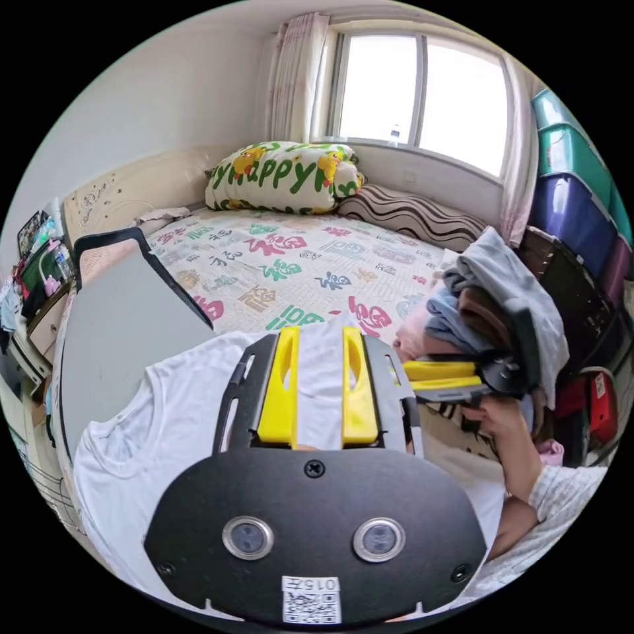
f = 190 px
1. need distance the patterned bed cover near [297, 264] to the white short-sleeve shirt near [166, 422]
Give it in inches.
20.0 inches
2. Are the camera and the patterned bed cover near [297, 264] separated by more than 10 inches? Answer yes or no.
yes
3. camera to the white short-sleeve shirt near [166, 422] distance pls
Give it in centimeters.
19.3 centimeters
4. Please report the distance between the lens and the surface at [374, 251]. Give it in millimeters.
685 millimeters
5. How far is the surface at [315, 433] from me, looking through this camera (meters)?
0.217 meters
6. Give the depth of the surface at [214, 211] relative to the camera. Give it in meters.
1.153 meters
